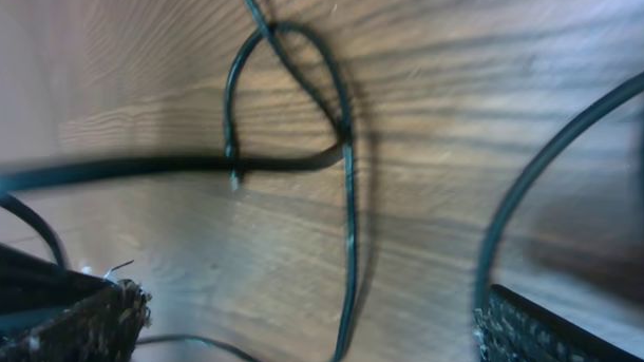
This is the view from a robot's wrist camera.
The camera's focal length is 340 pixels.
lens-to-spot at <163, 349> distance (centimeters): 44
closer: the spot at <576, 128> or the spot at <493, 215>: spot at <576, 128>
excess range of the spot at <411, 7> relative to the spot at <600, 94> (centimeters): 3
